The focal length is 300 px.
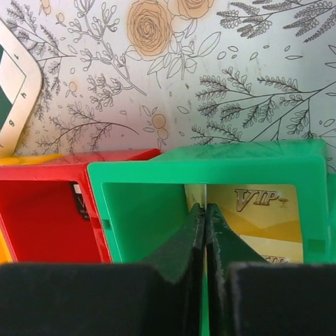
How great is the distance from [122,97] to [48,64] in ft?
0.288

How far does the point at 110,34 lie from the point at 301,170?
190 millimetres

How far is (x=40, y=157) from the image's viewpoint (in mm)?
315

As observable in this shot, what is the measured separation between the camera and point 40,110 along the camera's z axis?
311mm

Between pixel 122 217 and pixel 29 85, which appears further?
pixel 29 85

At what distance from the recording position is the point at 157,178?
14.1cm

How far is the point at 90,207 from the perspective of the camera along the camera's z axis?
7.02 inches

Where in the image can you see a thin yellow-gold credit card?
[193,197]

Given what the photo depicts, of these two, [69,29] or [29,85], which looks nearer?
[69,29]

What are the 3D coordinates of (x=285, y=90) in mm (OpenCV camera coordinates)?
(70, -46, 172)

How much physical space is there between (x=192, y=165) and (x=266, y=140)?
8.2 cm

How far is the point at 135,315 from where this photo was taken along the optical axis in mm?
31

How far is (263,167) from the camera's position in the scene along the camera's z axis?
0.109 m

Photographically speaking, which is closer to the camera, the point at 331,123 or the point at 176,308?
the point at 176,308

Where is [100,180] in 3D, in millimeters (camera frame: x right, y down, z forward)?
(-34, 7, 164)

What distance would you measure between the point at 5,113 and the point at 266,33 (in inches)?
11.28

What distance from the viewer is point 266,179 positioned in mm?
110

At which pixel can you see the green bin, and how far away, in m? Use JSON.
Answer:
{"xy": [209, 164], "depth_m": 0.123}

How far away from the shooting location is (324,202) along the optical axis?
10.2 centimetres
